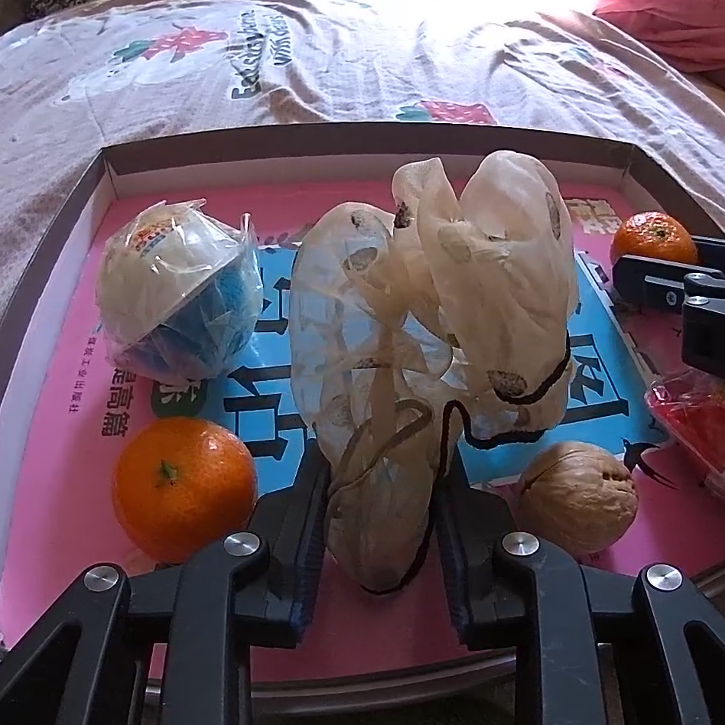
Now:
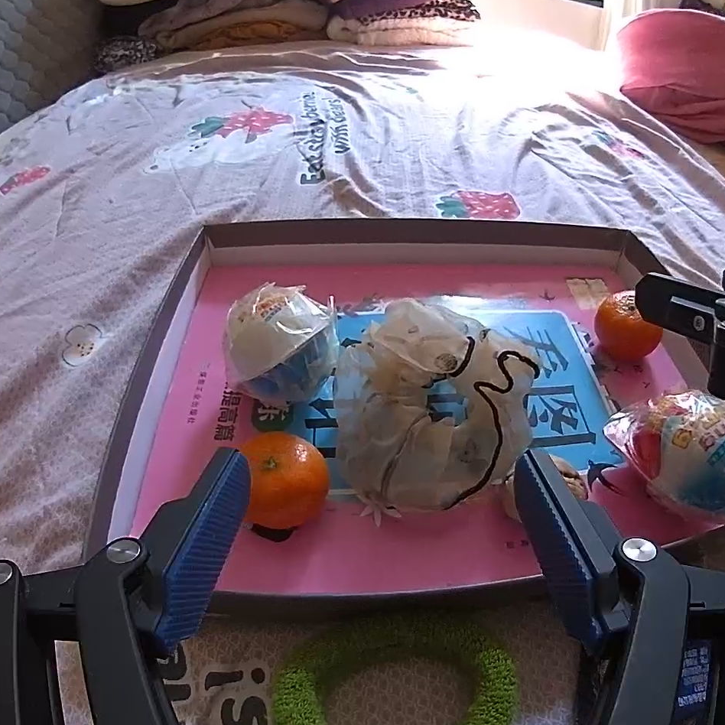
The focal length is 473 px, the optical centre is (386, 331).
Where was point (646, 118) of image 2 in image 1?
[627, 40]
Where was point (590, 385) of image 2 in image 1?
[612, 333]
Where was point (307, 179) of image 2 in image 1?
[239, 93]
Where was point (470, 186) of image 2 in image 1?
[436, 96]
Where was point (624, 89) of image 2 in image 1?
[598, 12]
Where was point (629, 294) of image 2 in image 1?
[654, 216]
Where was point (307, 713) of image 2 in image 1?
out of view
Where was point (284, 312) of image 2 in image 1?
[170, 241]
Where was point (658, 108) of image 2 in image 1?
[636, 33]
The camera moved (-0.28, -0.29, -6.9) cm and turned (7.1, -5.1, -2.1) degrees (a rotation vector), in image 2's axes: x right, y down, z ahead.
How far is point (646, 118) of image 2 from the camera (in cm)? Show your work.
Match in image 1: (627, 40)
Lens distortion: too large to triangulate
Depth ≈ 54.3 cm
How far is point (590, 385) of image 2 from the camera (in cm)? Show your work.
Match in image 1: (612, 333)
Lens distortion: too large to triangulate
Depth ≈ 23.5 cm
